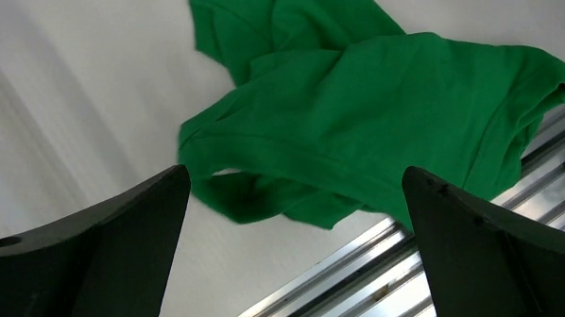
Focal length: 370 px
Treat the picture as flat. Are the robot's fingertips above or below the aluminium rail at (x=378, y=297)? In the picture, the robot's fingertips are above the aluminium rail at (x=378, y=297).
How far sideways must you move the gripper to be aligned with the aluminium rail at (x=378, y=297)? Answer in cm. Just about 7 cm right.
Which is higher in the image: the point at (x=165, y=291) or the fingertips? The fingertips are higher in the image.
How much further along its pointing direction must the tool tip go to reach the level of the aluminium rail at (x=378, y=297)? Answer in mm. Something like 15 mm.
